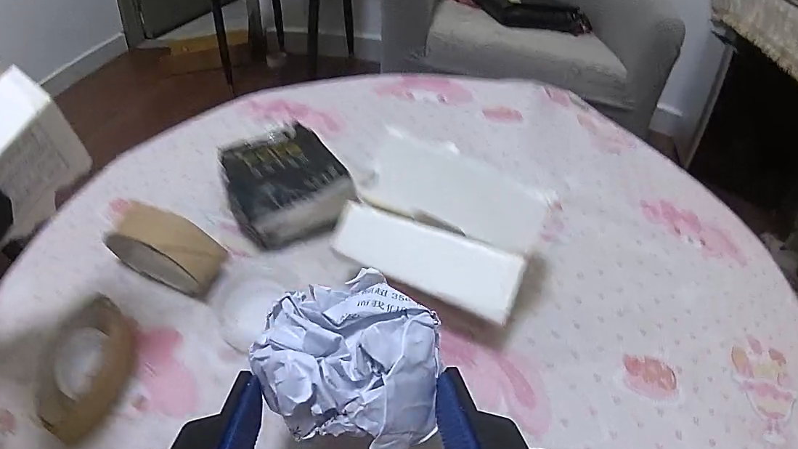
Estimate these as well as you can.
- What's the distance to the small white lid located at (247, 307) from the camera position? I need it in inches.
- 7 in
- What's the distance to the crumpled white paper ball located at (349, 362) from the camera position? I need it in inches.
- 4 in
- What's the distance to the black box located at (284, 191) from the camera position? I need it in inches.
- 8 in
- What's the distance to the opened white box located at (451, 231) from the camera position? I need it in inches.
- 7 in
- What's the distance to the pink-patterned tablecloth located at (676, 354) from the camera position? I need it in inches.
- 6 in
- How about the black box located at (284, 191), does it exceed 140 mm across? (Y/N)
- N
